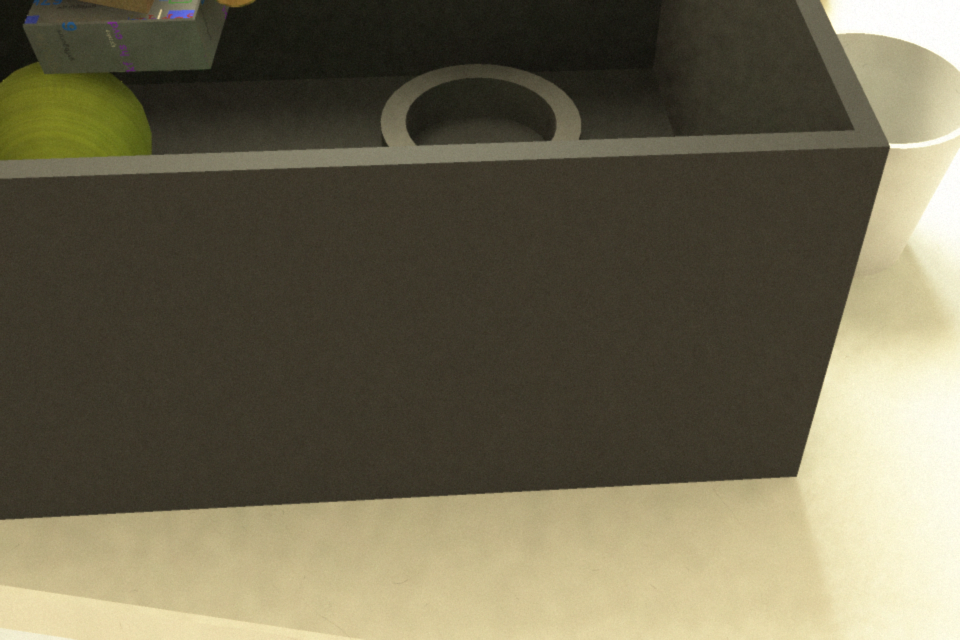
| pixel (602, 276) depth (from camera) | 49 cm. |
| pixel (851, 307) depth (from camera) | 65 cm. |
| pixel (722, 406) depth (from camera) | 54 cm. |
| pixel (19, 313) depth (from camera) | 48 cm. |
